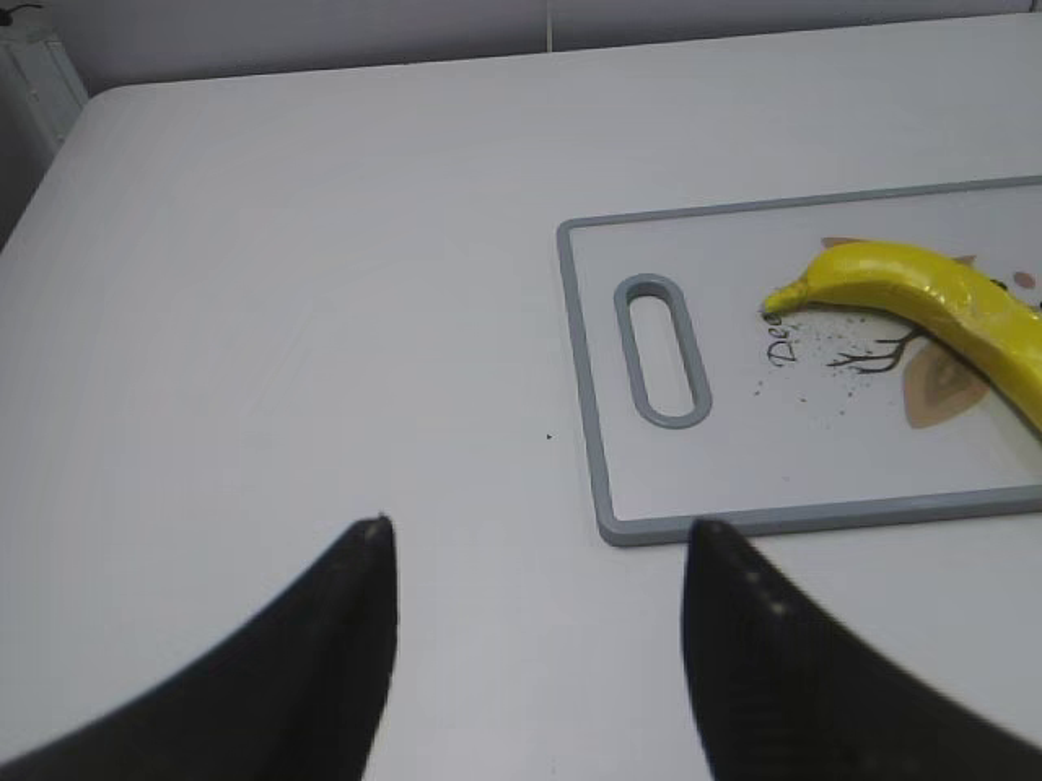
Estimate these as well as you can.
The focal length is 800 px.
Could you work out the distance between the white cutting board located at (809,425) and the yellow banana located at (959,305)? Roughly 9.9 cm in a straight line.
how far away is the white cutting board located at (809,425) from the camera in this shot Its depth is about 39.7 cm.
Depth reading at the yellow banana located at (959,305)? It's about 40.6 cm away.
